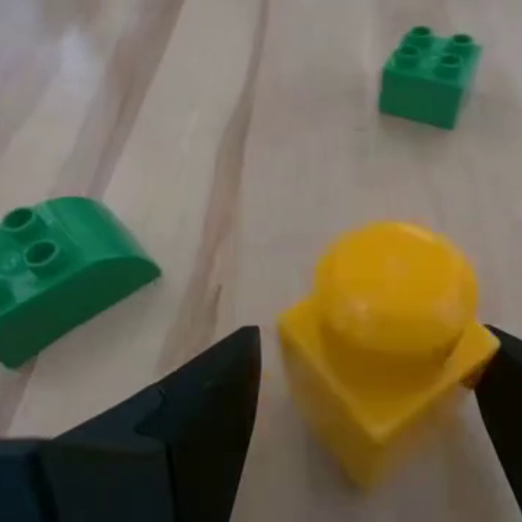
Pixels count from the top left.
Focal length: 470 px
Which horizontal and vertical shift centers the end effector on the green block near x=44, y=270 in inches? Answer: 3.0 inches left and 0.6 inches up
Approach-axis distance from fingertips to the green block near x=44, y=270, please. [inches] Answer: 0.3 inches
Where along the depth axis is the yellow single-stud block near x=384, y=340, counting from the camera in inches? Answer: 2.7 inches
